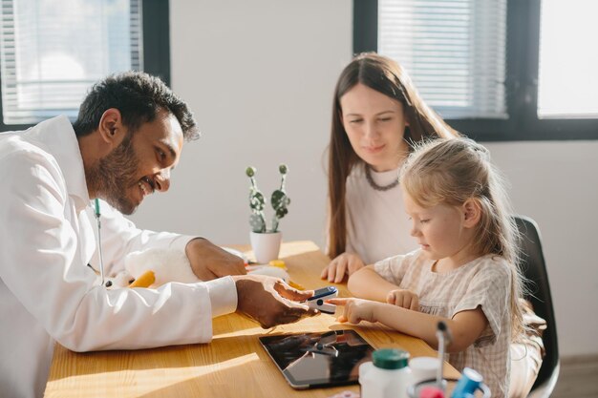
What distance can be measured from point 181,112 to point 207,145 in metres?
1.12

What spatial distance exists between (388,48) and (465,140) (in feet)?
4.94

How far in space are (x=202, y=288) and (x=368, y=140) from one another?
2.87 feet

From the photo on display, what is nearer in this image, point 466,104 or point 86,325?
point 86,325

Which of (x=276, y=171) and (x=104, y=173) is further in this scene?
(x=276, y=171)

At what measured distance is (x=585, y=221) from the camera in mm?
3160

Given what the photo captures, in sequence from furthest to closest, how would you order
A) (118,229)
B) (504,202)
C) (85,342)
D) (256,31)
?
(256,31) > (118,229) > (504,202) > (85,342)

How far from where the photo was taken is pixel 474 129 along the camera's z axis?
3.06 metres

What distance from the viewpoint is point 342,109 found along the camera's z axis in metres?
2.18

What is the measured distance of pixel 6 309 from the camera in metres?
1.40

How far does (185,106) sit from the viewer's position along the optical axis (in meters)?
1.70

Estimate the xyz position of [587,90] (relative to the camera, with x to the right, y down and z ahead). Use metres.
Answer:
(1.28, -0.48, 3.18)

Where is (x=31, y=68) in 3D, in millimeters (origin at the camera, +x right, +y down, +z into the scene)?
(-1026, -501, 2754)

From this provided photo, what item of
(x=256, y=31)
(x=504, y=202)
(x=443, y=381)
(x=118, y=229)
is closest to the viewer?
(x=443, y=381)

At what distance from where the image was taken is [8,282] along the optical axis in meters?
1.29

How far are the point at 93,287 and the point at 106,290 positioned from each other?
24 mm

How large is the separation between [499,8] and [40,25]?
6.10 feet

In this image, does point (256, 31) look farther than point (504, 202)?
Yes

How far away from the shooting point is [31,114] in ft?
9.11

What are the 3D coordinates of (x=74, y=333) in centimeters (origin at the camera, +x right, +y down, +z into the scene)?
(-38, 23, 123)

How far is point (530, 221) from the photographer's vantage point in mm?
1870

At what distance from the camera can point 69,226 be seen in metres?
1.32

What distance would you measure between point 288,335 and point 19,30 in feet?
6.37
